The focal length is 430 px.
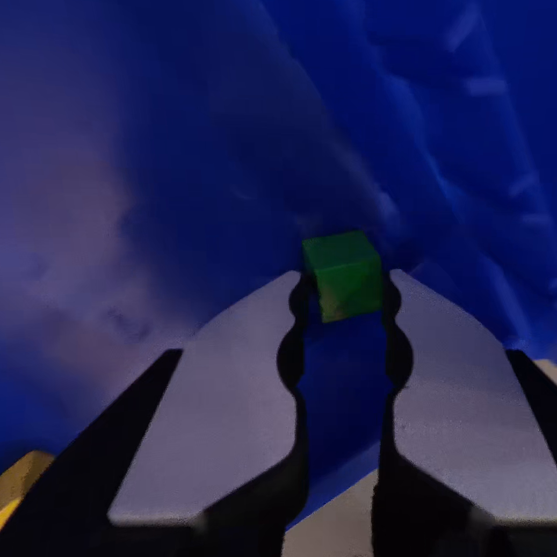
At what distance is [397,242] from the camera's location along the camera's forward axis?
0.487 feet

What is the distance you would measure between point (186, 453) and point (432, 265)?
10.5 cm

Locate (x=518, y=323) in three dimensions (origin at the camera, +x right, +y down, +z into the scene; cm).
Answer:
(6.5, 1.2, 10.8)

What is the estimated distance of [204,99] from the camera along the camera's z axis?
0.12 metres

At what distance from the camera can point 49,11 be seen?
0.11m

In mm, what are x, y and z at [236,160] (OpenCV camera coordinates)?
(-11, -32, 127)

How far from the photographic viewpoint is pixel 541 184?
5.8 cm

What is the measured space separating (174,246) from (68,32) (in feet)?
0.18

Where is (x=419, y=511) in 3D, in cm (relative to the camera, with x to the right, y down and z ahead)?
(2.3, 3.8, 6.5)

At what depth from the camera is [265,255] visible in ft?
0.47

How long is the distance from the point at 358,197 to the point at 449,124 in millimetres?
69

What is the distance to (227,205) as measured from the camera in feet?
0.44

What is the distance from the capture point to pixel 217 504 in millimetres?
64

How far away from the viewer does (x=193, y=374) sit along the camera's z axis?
9.0 centimetres

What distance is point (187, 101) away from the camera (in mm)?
118
